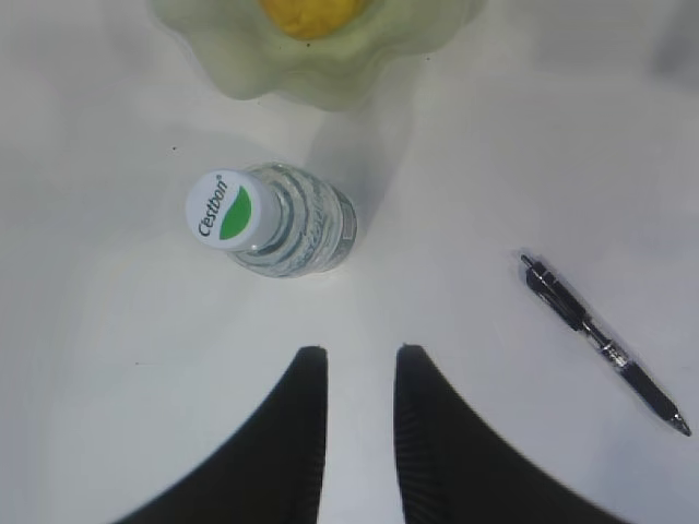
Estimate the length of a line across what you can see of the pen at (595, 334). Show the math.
True span ≈ 14.0 cm
Edge pixels: (527, 266), (690, 430)
Apparent span = √((690 − 527)² + (430 − 266)²) = 231 px
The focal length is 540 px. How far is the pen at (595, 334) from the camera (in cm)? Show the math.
Depth = focal length × true span ÷ apparent span = 540 × 14.0 ÷ 231 = 32.7 cm
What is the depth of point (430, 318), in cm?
36.8
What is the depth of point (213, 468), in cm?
7.3
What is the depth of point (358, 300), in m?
0.38
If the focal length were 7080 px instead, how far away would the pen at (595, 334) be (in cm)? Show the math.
Depth = focal length × true span ÷ apparent span = 7080 × 14.0 ÷ 231 = 429.1 cm
